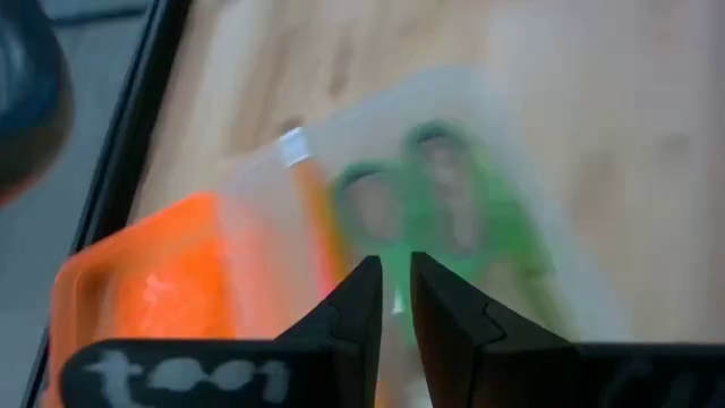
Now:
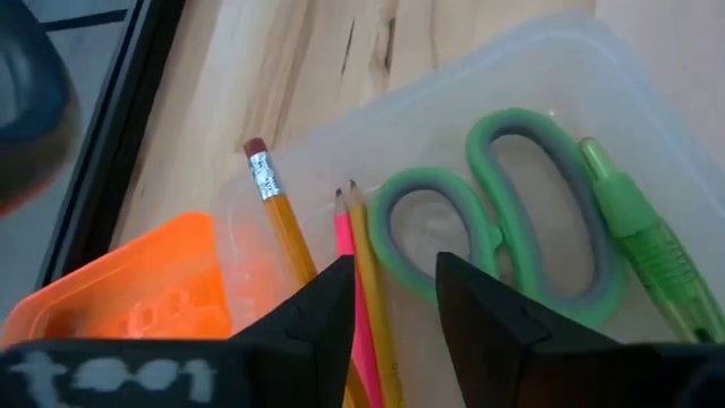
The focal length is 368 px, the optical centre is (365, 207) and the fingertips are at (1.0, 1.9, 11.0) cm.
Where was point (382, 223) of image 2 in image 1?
[341, 199]
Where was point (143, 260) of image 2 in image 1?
[159, 232]
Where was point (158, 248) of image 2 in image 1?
[172, 222]
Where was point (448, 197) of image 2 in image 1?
[386, 180]
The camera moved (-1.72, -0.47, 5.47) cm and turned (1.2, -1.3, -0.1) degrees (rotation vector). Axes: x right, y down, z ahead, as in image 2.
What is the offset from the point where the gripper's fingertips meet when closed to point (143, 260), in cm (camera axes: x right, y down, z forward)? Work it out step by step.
Same point in image 1: (159, 232)
Lens distortion: small
Corrected for the turn = (159, 232) rotated by (-1.2, 1.3, 0.1) degrees = (169, 239)
Disparity in x = 169 − 143 = 26 px
Pixels from centre = 169 − 365 = -196 px
Depth = (focal length × move right − pixels from centre × move ahead) ÷ disparity = (368 × (-1.72) − (-196) × 5.47) ÷ 26 = (-632.96 − (-1072.12)) ÷ 26 = 439.16 ÷ 26 = 16.9 cm
Right of the camera = (x − centre x) × depth ÷ focal length = (143 − 365) × 16.9 ÷ 368 = -10.2 cm
Down from the camera = (y − centre y) × depth ÷ focal length = (260 − 207) × 16.9 ÷ 368 = 2.4 cm
From the fingertips = (right, down, depth) − fingertips = (-10.2, 2.4, 16.9) − (1.0, 1.9, 11.0) = (-11.2, 0.5, 5.9) cm
Would closing now pinch that exact spot? no
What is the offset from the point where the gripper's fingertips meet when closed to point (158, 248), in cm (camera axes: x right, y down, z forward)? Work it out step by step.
Same point in image 1: (172, 222)
Lens distortion: small
Corrected for the turn = (172, 222) rotated by (-1.2, 1.3, 0.1) degrees = (182, 229)
Disparity in x = 182 − 158 = 24 px
Pixels from centre = 182 − 365 = -183 px
Depth = (focal length × move right − pixels from centre × move ahead) ÷ disparity = (368 × (-1.72) − (-183) × 5.47) ÷ 24 = (-632.96 − (-1001.01)) ÷ 24 = 368.05 ÷ 24 = 15.3 cm
Right of the camera = (x − centre x) × depth ÷ focal length = (158 − 365) × 15.3 ÷ 368 = -8.6 cm
Down from the camera = (y − centre y) × depth ÷ focal length = (248 − 207) × 15.3 ÷ 368 = 1.7 cm
From the fingertips = (right, down, depth) − fingertips = (-8.6, 1.7, 15.3) − (1.0, 1.9, 11.0) = (-9.6, -0.2, 4.3) cm
Would closing now pinch that exact spot? no
